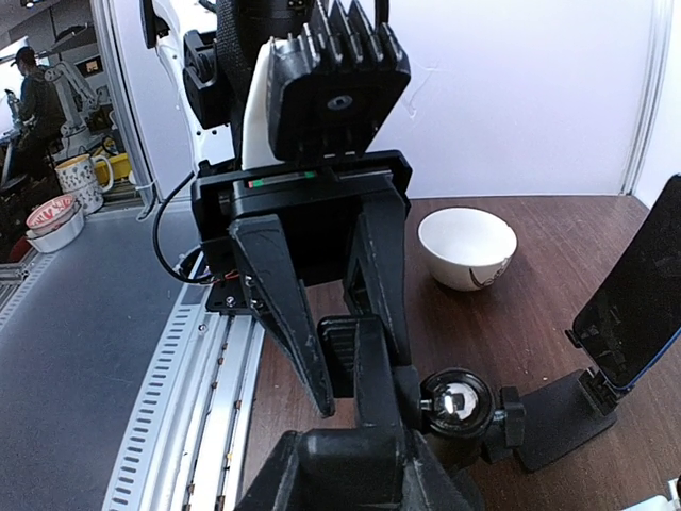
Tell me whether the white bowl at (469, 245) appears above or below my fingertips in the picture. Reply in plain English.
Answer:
The white bowl at (469, 245) appears above the fingertips in the picture.
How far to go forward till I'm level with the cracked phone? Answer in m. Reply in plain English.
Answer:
0.095 m from the fingertips.
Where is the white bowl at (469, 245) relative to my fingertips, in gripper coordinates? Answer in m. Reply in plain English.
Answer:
Move 0.156 m to the right, 0.082 m down and 0.349 m forward.
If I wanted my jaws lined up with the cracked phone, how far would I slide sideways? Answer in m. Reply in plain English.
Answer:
0.193 m to the right, roughly.
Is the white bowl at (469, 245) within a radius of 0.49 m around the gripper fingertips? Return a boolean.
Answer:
True
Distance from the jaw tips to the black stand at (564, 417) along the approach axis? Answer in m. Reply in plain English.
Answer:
About 0.120 m.
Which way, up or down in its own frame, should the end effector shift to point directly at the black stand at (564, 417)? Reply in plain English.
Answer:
Move down.
